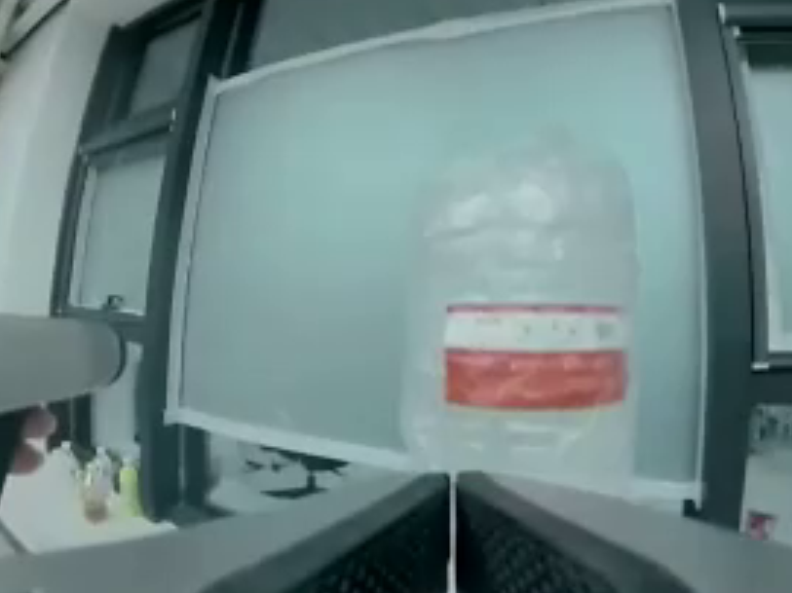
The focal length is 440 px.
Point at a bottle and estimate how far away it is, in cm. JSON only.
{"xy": [530, 299], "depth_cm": 39.6}
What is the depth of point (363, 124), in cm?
122.1
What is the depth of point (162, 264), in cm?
134.5
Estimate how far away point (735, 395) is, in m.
0.736
